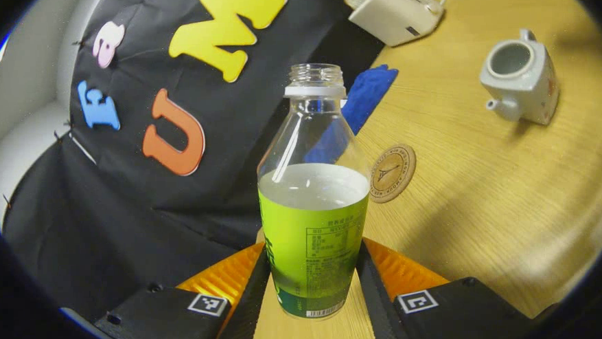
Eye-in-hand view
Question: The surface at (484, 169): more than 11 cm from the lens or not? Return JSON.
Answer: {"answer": true}

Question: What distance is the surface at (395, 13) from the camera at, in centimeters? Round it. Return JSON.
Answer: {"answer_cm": 30}

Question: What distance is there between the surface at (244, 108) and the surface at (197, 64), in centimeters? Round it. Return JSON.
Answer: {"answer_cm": 22}

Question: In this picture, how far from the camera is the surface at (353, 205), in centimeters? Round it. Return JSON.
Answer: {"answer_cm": 9}

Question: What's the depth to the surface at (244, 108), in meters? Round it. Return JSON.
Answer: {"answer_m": 0.57}

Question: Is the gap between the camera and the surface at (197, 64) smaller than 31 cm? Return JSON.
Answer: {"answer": false}

